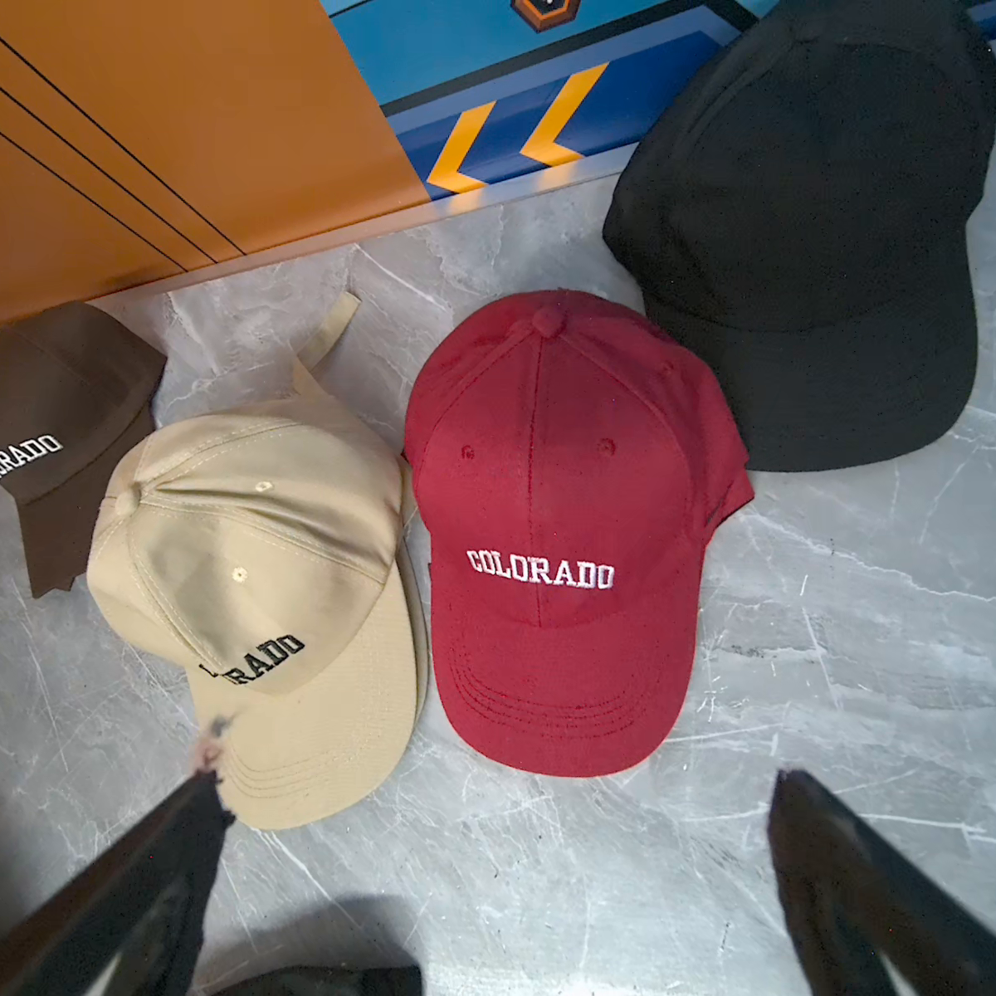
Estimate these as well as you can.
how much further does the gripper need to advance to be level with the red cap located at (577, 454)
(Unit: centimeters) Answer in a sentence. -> Along the gripper's pointing direction, the red cap located at (577, 454) lies ahead of the fingertips by 17.9 cm.
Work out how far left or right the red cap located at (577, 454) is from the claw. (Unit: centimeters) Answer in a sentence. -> The left/right gap between the gripper fingers and the red cap located at (577, 454) measures 3.6 cm to the right.
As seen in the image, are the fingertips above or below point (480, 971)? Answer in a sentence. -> In the image, the fingertips are above point (480, 971).
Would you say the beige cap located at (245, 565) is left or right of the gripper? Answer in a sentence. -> The lateral correction needed for the beige cap located at (245, 565) is to the left.
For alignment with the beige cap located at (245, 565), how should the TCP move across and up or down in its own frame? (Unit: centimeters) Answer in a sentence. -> The sideways and vertical offset from the gripper's axis to the beige cap located at (245, 565) is 14.9 cm to the left and 9.6 cm down.
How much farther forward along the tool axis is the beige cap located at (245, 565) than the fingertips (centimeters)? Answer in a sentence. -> The gripper's remaining advance to be level with the beige cap located at (245, 565) is 20.8 cm.
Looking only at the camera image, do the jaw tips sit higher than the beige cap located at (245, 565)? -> No.
